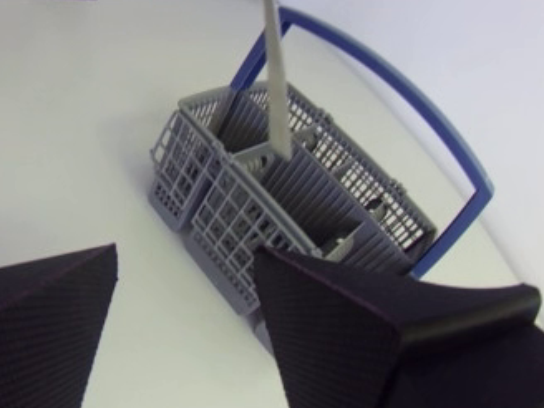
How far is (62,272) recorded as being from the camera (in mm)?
76

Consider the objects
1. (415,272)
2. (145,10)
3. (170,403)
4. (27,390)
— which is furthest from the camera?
(145,10)

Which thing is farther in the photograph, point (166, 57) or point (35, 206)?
point (166, 57)

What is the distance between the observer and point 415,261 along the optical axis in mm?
279

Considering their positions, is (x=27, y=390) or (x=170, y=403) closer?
(x=27, y=390)

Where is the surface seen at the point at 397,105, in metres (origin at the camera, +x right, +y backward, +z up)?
(0.288, -0.795, 0.209)

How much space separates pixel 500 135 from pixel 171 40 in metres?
0.64

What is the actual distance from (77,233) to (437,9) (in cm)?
77.2

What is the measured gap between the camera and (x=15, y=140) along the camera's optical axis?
31.1 cm

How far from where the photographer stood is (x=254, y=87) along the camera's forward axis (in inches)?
13.35

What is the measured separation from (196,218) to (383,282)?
262mm

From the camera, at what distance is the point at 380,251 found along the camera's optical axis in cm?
29.3

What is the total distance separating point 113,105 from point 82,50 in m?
0.13

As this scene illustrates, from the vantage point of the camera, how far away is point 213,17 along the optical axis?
71.4cm

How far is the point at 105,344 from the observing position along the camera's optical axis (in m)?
0.25

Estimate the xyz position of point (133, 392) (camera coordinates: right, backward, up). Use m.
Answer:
(-0.092, -0.237, -0.140)

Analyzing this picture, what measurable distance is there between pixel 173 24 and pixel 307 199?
1.587 ft

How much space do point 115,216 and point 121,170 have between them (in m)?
0.06

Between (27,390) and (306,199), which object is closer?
(27,390)

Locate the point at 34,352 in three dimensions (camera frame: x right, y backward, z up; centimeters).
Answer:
(-4.6, -6.1, -3.2)

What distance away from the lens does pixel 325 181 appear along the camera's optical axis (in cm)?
30.5

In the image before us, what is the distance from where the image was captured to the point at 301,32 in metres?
0.88

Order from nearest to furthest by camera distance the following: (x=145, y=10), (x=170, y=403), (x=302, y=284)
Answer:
(x=302, y=284) < (x=170, y=403) < (x=145, y=10)
